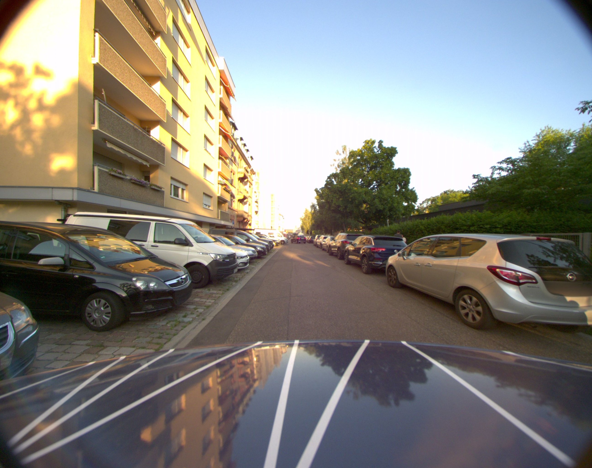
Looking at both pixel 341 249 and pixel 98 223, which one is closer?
pixel 98 223

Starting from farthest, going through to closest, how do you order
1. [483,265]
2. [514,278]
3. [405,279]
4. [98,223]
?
[98,223] → [405,279] → [483,265] → [514,278]

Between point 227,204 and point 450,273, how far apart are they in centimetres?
2580

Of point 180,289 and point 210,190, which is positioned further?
point 210,190

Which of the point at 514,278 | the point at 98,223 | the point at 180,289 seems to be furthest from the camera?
the point at 98,223

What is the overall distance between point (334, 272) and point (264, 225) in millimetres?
41246

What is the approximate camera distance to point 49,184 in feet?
26.5

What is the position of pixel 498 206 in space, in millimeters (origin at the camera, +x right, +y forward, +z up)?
(11553, 11964, 1714)

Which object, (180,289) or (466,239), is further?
(466,239)

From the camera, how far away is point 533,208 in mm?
9910

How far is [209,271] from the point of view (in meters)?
5.79

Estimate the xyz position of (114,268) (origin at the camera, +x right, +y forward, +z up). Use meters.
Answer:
(-3.29, 3.75, -0.59)

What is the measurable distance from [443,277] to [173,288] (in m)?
5.19

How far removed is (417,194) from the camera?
26045 millimetres

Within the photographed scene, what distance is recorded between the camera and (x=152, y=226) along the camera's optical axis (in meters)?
5.93

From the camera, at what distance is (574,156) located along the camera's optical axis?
950cm

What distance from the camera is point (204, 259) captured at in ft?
19.0

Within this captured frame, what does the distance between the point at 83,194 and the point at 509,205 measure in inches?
761

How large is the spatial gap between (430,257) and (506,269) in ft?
4.88

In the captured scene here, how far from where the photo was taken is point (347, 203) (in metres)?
24.9

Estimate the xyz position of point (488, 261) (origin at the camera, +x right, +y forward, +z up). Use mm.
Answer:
(3001, 3257, -386)

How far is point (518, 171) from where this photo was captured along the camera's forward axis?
1031 cm

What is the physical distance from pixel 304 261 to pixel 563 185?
12.3 m
